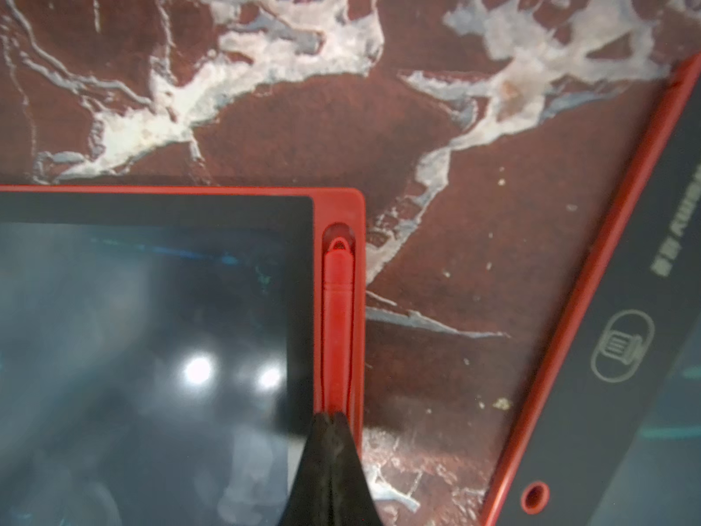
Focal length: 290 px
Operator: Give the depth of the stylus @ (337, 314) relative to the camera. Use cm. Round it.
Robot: 9 cm
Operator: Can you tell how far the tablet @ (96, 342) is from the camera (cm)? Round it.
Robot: 10 cm
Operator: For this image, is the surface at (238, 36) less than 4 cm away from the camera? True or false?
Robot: False
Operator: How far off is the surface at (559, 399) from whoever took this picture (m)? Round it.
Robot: 0.10 m
